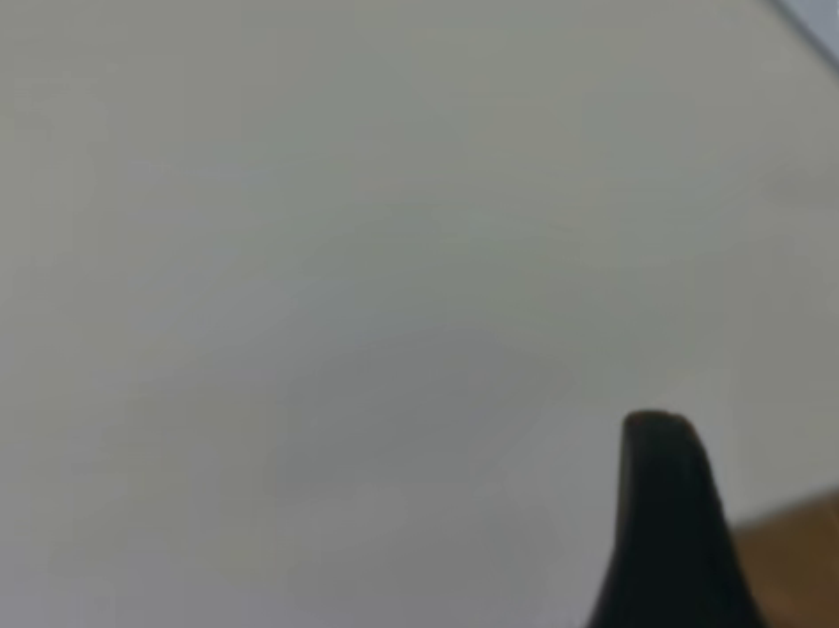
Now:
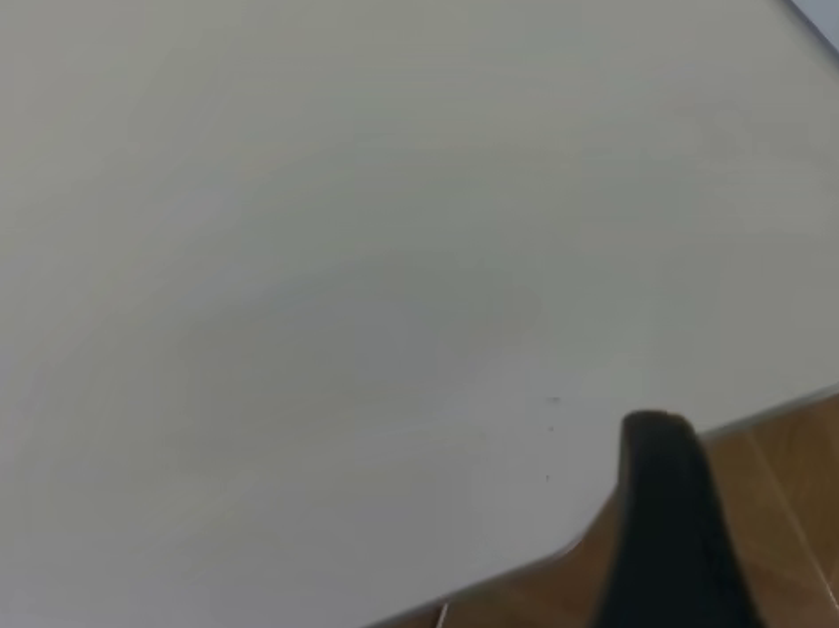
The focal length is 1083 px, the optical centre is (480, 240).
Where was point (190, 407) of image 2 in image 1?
[307, 461]
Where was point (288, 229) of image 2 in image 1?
[397, 299]
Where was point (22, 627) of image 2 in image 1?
out of view
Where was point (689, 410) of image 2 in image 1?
[772, 481]
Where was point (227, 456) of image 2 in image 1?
[340, 508]
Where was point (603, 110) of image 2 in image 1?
[691, 195]
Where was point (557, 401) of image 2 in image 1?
hidden
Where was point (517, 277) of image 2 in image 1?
[608, 349]
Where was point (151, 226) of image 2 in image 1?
[275, 293]
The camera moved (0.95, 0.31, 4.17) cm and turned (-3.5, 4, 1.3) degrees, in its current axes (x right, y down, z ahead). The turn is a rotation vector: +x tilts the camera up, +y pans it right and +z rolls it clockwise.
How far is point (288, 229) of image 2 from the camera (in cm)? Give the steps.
Match in image 1: (397, 299)
Lens distortion: small
With the camera's turn undone = (397, 299) rotated by (3.5, -4, -1.3) degrees = (321, 236)
Parallax in x = 321 − 288 = 33 px
Pixels from centre = 321 − 480 = -159 px
Depth = (focal length × move right − pixels from centre × move ahead) ÷ parallax = (1083 × 0.95 − (-159) × 4.17) ÷ 33 = (1028.85 − (-663.03)) ÷ 33 = 1691.88 ÷ 33 = 51.3 cm
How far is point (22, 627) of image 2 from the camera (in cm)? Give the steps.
Match in image 1: out of view, so can't triangulate
Estimated depth ≈ 43.4 cm
